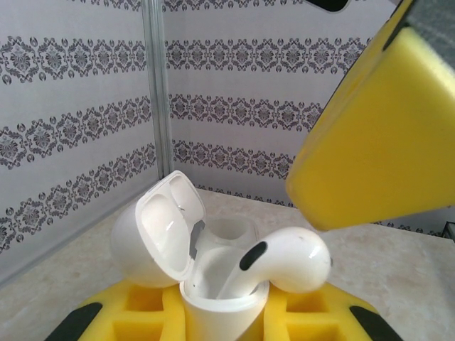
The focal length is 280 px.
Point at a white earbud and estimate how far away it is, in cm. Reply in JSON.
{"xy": [291, 258], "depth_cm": 5.9}
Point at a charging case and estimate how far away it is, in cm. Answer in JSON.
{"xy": [166, 245], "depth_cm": 6.6}
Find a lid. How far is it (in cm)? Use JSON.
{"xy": [169, 213], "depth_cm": 7.7}
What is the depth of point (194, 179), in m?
0.85
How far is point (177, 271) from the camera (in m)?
0.06
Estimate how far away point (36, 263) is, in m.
0.52
